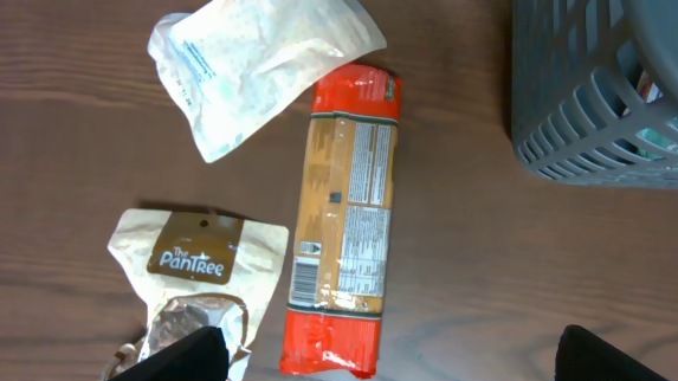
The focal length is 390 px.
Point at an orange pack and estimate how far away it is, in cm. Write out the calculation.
Location: (336, 294)
Opposite edges: (328, 369), (362, 65)
Span in the image = √((362 - 328)² + (369 - 65)²) = 306 px
Actual span ≈ 27.9 cm
Depth = focal length × actual span / span in the image = 390 × 27.9 / 306 = 35.6 cm
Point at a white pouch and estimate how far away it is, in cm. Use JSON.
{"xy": [241, 53], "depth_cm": 35.7}
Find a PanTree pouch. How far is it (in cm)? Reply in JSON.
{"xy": [200, 259], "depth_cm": 34.6}
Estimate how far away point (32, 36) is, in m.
0.41
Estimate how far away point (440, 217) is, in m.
0.38
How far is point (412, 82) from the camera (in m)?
0.39
